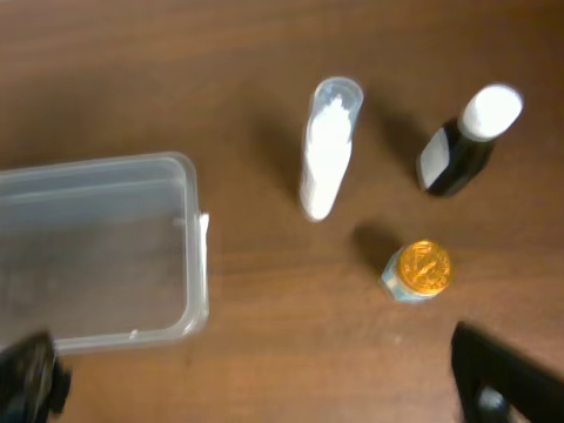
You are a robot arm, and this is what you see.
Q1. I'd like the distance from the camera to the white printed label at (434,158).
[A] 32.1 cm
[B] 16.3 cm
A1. A

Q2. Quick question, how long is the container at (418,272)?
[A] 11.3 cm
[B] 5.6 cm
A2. B

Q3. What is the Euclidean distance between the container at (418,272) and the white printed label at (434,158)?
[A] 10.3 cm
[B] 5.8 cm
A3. A

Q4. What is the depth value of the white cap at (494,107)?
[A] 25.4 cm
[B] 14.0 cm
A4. A

